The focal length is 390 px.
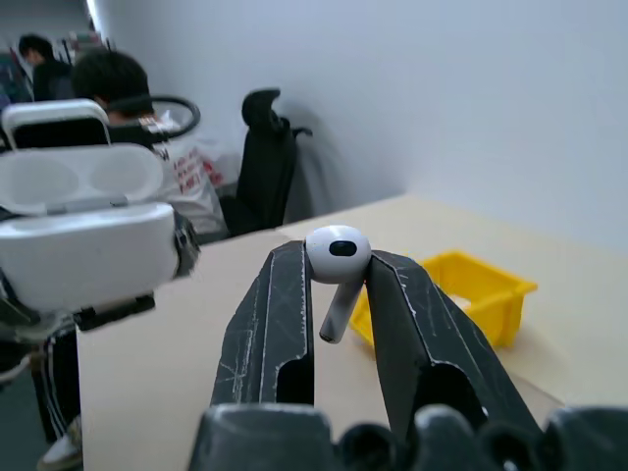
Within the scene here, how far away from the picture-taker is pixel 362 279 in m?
0.099

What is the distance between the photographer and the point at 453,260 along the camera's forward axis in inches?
19.31

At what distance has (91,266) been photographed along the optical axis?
0.121m

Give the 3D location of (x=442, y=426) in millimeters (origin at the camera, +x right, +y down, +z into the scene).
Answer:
(17, 24, 49)

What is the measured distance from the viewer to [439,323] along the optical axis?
65 mm

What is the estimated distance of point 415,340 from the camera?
6.3cm

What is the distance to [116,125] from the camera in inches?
8.15

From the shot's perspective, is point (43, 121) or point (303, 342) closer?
point (303, 342)

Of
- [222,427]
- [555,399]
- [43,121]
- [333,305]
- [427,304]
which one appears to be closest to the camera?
[222,427]

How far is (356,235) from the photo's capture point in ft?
0.320

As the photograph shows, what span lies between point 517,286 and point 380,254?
39.5 centimetres

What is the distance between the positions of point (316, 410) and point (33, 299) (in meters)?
0.111

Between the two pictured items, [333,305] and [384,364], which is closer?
[384,364]

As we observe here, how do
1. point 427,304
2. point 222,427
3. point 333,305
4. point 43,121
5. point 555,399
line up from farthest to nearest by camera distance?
point 555,399 > point 43,121 > point 333,305 > point 427,304 > point 222,427

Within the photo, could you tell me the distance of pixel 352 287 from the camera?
0.101 metres

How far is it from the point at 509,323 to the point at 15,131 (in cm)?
43.6

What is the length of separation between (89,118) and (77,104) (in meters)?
0.011

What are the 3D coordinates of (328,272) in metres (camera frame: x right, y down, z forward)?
(0.005, 0.009, 0.094)

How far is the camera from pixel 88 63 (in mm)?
979

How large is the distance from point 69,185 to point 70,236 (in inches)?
1.05

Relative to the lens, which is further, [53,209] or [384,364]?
[53,209]

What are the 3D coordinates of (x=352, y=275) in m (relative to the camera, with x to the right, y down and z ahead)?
(0.011, 0.010, 0.096)

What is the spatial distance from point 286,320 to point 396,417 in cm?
2.6
